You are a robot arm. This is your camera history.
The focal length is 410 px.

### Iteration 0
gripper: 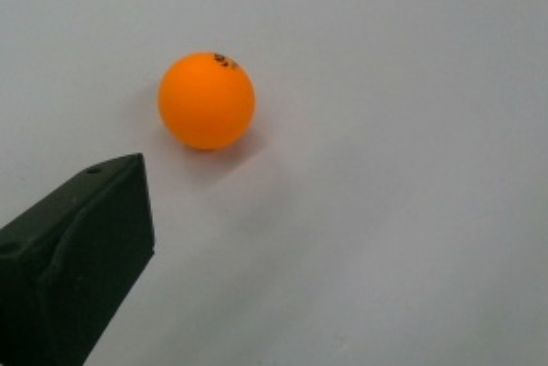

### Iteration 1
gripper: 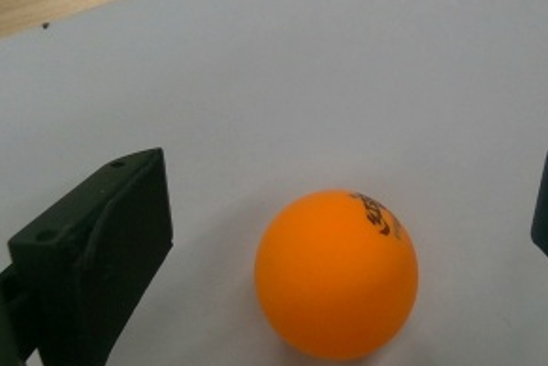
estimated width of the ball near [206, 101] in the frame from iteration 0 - 4 cm
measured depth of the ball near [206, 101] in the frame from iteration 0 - 16 cm
